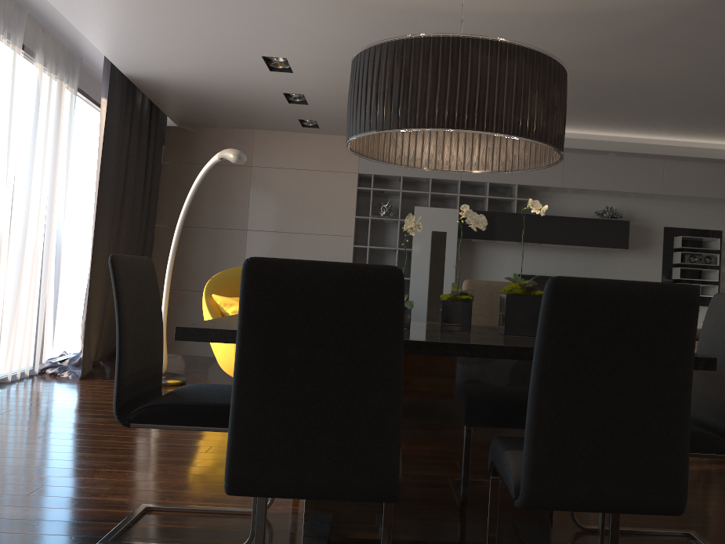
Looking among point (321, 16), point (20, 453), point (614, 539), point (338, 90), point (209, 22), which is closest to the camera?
point (614, 539)

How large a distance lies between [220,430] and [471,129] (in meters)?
1.28

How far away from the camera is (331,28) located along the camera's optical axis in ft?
14.3

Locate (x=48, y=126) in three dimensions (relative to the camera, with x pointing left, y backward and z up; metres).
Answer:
(2.47, -5.72, 1.16)

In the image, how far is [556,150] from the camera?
7.56 ft

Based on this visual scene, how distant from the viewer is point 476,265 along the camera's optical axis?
7889 millimetres

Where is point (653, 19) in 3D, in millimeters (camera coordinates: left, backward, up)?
(-1637, -3722, 1426)

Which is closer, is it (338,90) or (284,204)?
(338,90)

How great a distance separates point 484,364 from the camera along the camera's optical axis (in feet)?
8.08

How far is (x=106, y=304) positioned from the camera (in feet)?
21.2

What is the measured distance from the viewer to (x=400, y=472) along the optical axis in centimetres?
172

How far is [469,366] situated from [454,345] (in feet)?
1.59

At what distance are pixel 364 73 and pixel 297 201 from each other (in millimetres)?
5325

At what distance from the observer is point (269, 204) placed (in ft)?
25.0

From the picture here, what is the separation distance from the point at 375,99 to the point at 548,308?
103 cm

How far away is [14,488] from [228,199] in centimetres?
501

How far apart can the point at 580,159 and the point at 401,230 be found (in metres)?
2.17

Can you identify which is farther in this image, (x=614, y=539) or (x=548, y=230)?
(x=548, y=230)

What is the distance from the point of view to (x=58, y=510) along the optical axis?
2714 millimetres

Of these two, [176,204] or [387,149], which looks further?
[176,204]

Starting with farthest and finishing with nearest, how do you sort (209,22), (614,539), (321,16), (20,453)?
(209,22), (321,16), (20,453), (614,539)

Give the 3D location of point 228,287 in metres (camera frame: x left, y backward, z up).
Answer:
(1.11, -5.91, -0.13)

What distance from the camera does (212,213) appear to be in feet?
25.3
